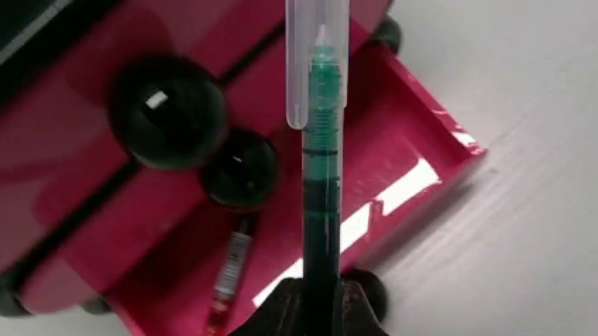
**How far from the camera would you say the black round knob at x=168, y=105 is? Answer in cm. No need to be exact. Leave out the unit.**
14

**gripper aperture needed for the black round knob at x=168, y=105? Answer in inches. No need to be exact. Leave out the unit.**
1

